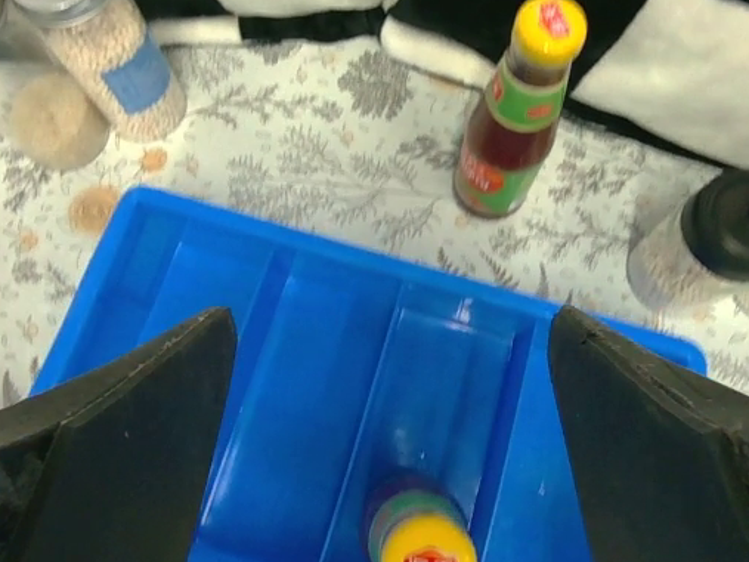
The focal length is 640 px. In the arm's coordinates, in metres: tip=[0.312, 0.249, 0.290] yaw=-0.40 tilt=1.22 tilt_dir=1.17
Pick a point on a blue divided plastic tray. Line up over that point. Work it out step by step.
Blue divided plastic tray: pixel (392, 379)
Going straight down, the gripper lands at: (390, 417)
Error right in the image ≈ 0.002 m
Error up in the image ≈ 0.025 m
Image right, in the arm's axes = (cos(yaw), sin(yaw)) = (cos(-0.40), sin(-0.40)) = (0.921, -0.389)
Image up, in the arm's axes = (-sin(yaw), cos(yaw)) = (0.389, 0.921)
Move = error right × image right + error up × image up = 0.002 × (0.921, -0.389) + 0.025 × (0.389, 0.921) = (0.012, 0.022) m
New position = tip + move = (0.312, 0.249) + (0.012, 0.022) = (0.324, 0.271) m
Length of the move = √(0.012² + 0.022²) = 0.025 m
Lined up to begin with (within 0.02 m)? 0.025 ≥ 0.02, so no
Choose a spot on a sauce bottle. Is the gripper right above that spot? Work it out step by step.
Sauce bottle: pixel (423, 553)
Going straight down, the gripper lands at: (390, 417)
Error right in the image ≈ 0.012 m
Error up in the image ≈ -0.059 m
Image right, in the arm's axes = (cos(yaw), sin(yaw)) = (cos(-0.40), sin(-0.40)) = (0.921, -0.389)
Image up, in the arm's axes = (-sin(yaw), cos(yaw)) = (0.389, 0.921)
Move = error right × image right + error up × image up = 0.012 × (0.921, -0.389) + (-0.059) × (0.389, 0.921) = (-0.012, -0.059) m
New position = tip + move = (0.312, 0.249) + (-0.012, -0.059) = (0.300, 0.190) m
Length of the move = √((-0.012)² + (-0.059)²) = 0.060 m
Lined up (within 0.02 m)? 0.060 ≥ 0.02, so no
